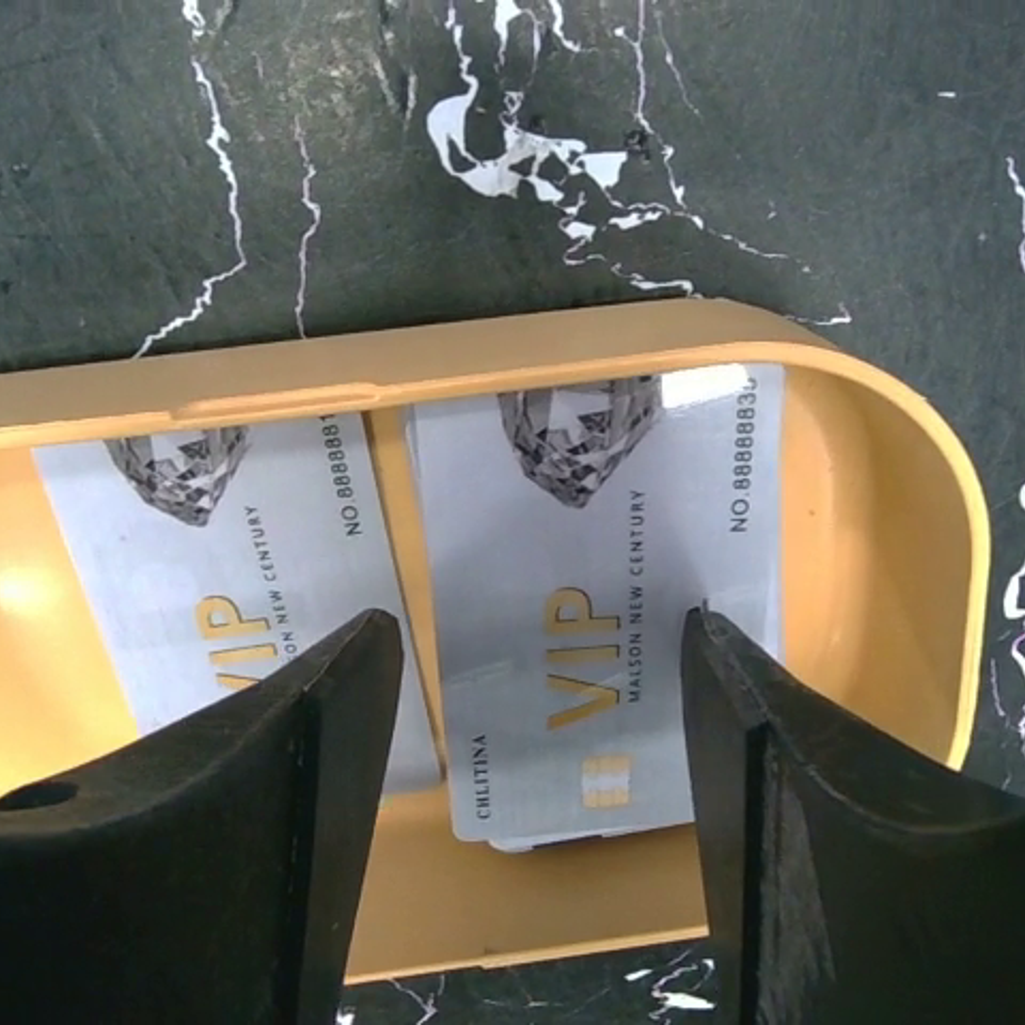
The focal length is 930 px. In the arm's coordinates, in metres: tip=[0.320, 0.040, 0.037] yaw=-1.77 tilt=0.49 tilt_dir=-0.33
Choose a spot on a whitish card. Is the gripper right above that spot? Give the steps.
Whitish card: pixel (218, 522)
Going straight down, the gripper lands at: (532, 622)
Gap right in the image ≈ -0.053 m
Gap up in the image ≈ 0.013 m
Image right, in the arm's axes = (cos(yaw), sin(yaw)) = (cos(-1.77), sin(-1.77)) = (-0.198, -0.980)
Image up, in the arm's axes = (-sin(yaw), cos(yaw)) = (0.980, -0.198)
Move = gap right · image right + gap up · image up = -0.053 · (-0.198, -0.980) + 0.013 · (0.980, -0.198) = (0.023, 0.049) m
New position = tip + move = (0.320, 0.040) + (0.023, 0.049) = (0.343, 0.089) m
Length of the move = √(0.023² + 0.049²) = 0.054 m
Lined up (within 0.02 m)? 0.054 ≥ 0.02, so no
